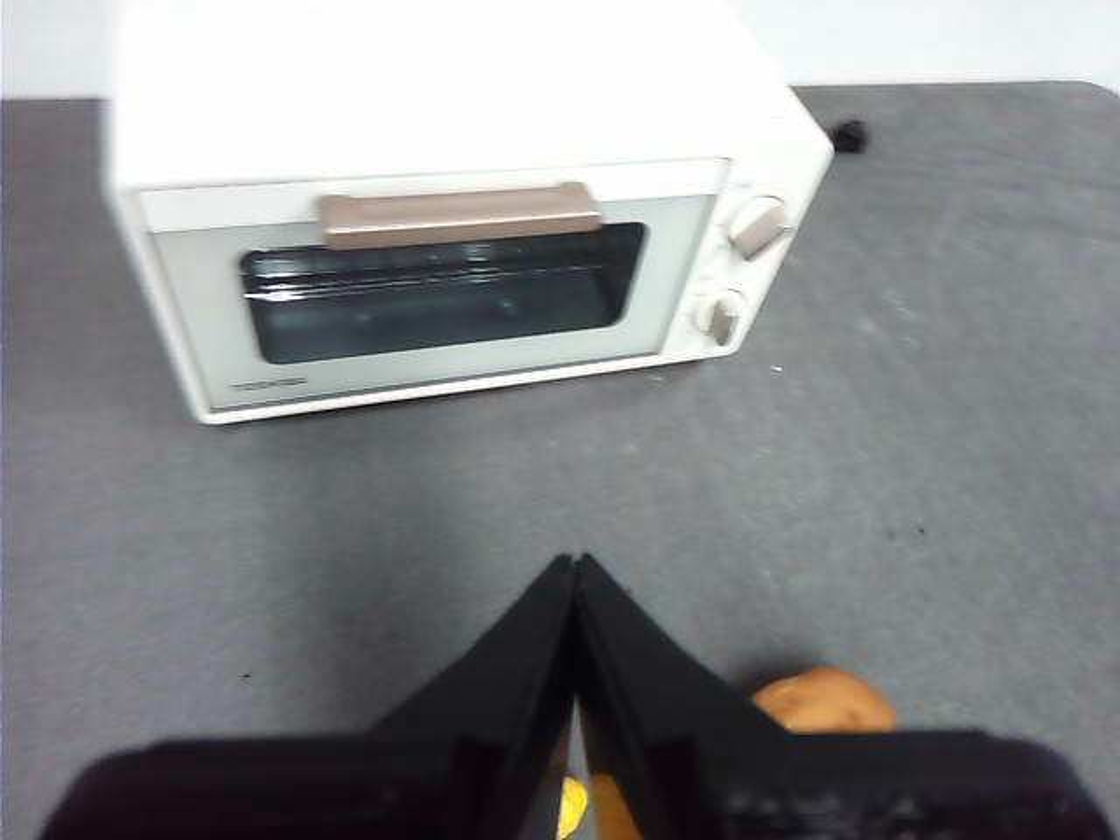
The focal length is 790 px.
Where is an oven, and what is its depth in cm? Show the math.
Position in the image: (454, 210)
Opposite edges: (116, 211), (804, 211)
Span in the image = 804 − 116 = 688 px
Actual span ≈ 35.8 cm
Distance from the camera = focal length × actual span / span in the image = 790 × 35.8 / 688 = 41.1 cm
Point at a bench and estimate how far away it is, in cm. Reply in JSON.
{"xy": [910, 440], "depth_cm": 59.5}
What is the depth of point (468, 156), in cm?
37.9
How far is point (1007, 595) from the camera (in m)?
0.526
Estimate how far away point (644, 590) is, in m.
0.488
